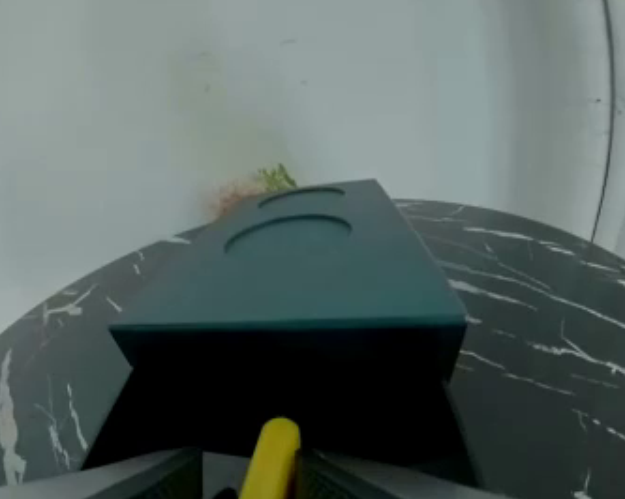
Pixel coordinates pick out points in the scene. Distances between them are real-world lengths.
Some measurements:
[INFO] the point at (346,81) → the point at (224,289) length: 518 mm
[INFO] nearer of the point at (368,314) and the point at (224,289): the point at (368,314)
[INFO] the point at (361,119) z-depth: 552 mm
[INFO] which farther the point at (346,81) vs the point at (81,134): the point at (346,81)
